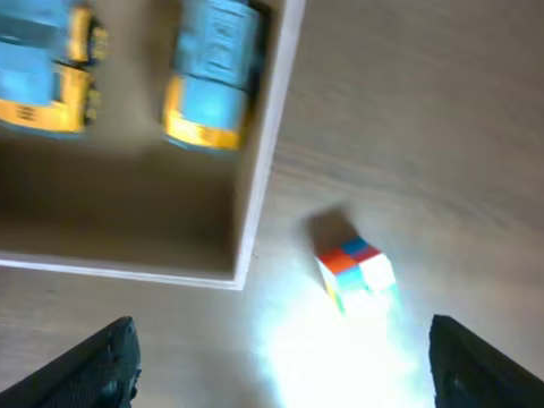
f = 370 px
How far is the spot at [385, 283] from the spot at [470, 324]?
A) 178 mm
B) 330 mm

A) 178 mm

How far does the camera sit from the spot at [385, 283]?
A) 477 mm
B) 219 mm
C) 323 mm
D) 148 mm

C) 323 mm

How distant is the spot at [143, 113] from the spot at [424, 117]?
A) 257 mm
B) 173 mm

A) 257 mm

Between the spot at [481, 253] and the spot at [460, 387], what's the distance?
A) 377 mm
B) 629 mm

A) 377 mm

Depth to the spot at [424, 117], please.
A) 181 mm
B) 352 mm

B) 352 mm

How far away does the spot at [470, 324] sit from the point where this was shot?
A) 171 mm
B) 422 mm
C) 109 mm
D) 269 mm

B) 422 mm

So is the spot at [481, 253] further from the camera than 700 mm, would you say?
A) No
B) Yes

A) No

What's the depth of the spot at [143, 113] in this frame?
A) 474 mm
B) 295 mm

B) 295 mm

